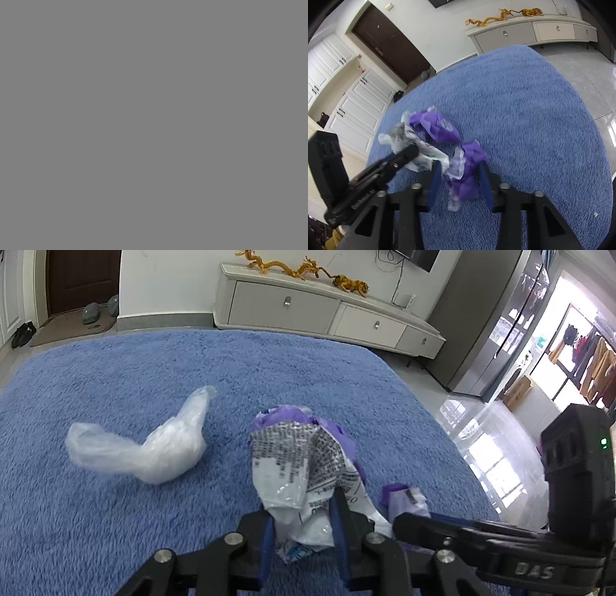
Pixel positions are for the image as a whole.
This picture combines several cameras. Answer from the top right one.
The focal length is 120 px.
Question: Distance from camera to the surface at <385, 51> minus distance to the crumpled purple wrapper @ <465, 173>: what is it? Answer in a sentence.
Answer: The difference in camera distance, the surface at <385, 51> minus the crumpled purple wrapper @ <465, 173>, is 132.4 cm.

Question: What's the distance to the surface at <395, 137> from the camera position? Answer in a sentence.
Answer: From the lens, the surface at <395, 137> is about 15.1 cm away.

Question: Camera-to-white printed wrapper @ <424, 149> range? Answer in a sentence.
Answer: The z-distance from the camera to the white printed wrapper @ <424, 149> is 14.8 cm.

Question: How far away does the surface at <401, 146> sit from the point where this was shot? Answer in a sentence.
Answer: The camera sees the surface at <401, 146> at a depth of 15.1 cm.

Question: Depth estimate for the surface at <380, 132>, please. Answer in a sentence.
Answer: The distance from the camera to the surface at <380, 132> is 35.5 cm.

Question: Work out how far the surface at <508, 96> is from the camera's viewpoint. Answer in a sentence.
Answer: The camera is separated from the surface at <508, 96> by 15.8 cm.

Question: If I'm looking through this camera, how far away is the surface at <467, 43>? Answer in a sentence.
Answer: The surface at <467, 43> lies at roughly 103.6 cm from the camera.

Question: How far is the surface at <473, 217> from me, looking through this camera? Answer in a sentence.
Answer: The distance between the camera and the surface at <473, 217> comes out to 10.4 cm.

